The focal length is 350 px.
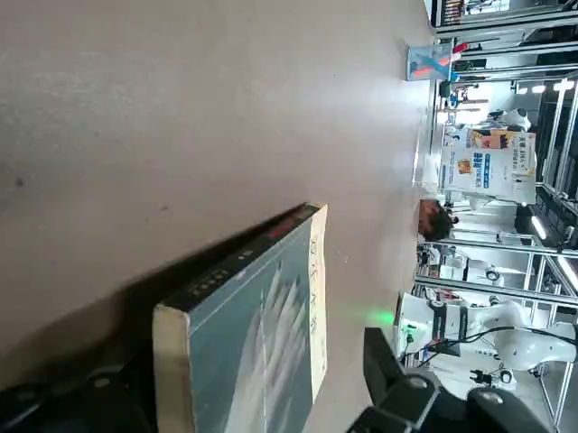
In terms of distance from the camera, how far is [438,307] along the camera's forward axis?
1138 millimetres

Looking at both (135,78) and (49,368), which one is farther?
(135,78)

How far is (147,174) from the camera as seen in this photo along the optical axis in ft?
0.457

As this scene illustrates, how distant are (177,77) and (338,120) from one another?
0.798ft

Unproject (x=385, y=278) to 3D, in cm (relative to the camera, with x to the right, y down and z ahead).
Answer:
(21.8, 13.1, 80.7)

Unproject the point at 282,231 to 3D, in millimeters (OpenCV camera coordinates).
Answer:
(-5, 6, 211)

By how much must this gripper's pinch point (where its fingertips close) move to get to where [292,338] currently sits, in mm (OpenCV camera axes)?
(9, 28, 78)

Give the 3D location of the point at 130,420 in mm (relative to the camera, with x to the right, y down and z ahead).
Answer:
(-37, 46, 80)

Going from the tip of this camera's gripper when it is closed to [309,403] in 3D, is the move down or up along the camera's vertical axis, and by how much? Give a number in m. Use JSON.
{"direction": "down", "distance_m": 0.097}

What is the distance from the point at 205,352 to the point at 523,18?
1.742 m

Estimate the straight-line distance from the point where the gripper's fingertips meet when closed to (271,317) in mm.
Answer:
36

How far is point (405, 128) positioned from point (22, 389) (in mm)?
932

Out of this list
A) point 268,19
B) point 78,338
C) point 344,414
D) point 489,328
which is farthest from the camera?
point 489,328

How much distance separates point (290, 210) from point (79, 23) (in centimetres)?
18.5

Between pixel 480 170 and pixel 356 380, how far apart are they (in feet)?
3.222

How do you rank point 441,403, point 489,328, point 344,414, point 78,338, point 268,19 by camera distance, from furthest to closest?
point 489,328 → point 344,414 → point 268,19 → point 78,338 → point 441,403

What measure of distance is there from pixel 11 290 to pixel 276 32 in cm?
20.5

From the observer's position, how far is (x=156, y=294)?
0.493 feet

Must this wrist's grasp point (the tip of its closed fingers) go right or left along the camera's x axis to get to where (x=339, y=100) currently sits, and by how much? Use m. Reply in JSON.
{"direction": "right", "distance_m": 0.059}

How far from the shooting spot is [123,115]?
0.415ft

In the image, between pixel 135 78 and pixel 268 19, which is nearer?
pixel 135 78

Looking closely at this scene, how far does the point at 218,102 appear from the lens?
177 millimetres

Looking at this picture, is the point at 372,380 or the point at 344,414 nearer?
the point at 372,380

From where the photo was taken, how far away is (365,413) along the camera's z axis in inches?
3.11

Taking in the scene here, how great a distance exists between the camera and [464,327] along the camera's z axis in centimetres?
108.6

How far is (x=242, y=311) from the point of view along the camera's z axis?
152 millimetres

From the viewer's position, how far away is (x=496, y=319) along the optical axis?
106.6cm
